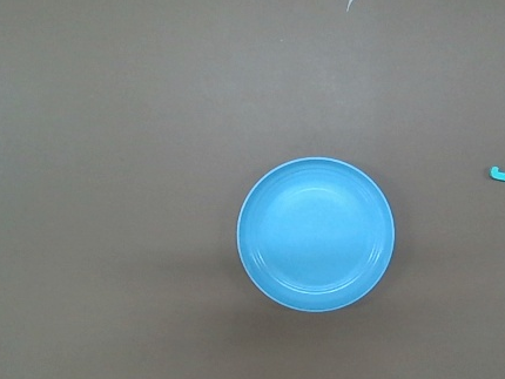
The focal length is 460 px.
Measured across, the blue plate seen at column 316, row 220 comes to 0.196m.
